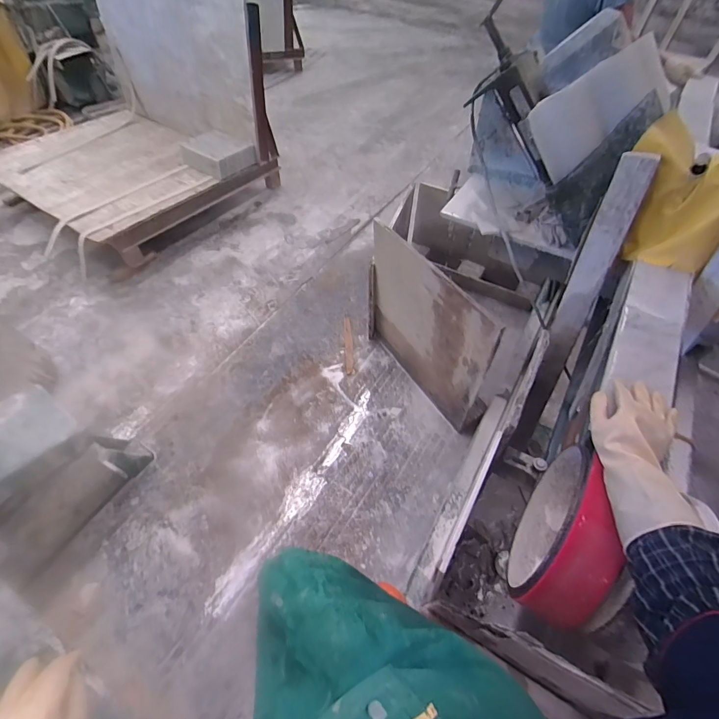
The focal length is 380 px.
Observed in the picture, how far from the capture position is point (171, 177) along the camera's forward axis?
1.94 meters

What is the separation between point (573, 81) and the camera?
70.2 cm

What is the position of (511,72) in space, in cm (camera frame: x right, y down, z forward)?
(31.0, -58.7, 77.6)

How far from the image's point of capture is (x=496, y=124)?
99.4cm

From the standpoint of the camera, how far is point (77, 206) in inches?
68.77

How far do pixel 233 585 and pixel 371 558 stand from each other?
0.41 m

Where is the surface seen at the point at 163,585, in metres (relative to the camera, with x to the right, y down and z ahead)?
(-0.574, 0.664, 1.113)

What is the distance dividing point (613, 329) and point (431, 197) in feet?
3.99

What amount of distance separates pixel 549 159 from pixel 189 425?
1388 millimetres

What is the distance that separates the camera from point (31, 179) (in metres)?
1.89

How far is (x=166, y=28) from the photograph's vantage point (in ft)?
6.06

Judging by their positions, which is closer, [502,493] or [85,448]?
[85,448]

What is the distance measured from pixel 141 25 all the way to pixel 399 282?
2030 mm

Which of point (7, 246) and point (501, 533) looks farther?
point (7, 246)

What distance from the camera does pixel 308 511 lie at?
1.23 meters

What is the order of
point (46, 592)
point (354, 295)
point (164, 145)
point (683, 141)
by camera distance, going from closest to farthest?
point (683, 141) → point (46, 592) → point (354, 295) → point (164, 145)

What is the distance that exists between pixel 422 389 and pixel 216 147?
1612mm

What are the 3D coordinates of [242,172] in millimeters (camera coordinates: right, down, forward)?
(-636, -1015, 2064)

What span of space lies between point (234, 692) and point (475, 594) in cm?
68.7

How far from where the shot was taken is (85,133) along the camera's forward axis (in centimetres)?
216.7

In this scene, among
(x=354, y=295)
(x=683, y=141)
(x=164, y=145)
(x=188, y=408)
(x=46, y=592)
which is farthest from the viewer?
(x=164, y=145)

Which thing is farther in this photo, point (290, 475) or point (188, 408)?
point (188, 408)

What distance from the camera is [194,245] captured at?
198.1cm
